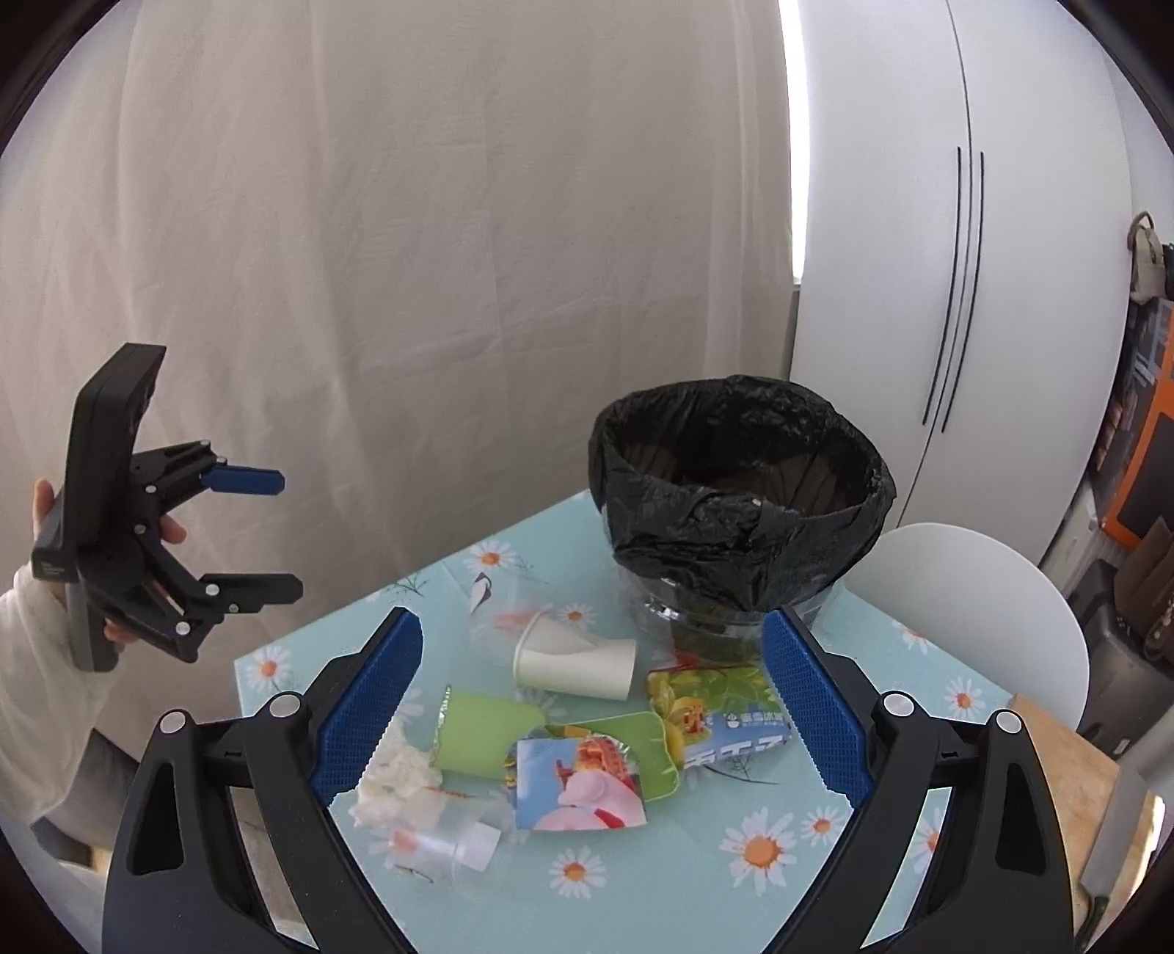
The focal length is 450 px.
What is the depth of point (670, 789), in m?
0.259
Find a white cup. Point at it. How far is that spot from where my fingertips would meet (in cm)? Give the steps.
Where the fingertips would meet: pixel (589, 612), depth: about 12.9 cm
White cup: pixel (556, 657), depth: about 32.5 cm
Ahead = object depth - fingertip depth = 32.5 - 12.9 = 19.6 cm
Right of the fingertips: about -2.3 cm
Down from the fingertips: about 9.2 cm
Straight-line distance = sqrt(ahead^2 + right^2 + down^2) = sqrt(19.6^2 + (-2.3)^2 + 9.2^2) = 21.8 cm
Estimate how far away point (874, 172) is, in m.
0.791
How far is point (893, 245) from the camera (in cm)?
86.0
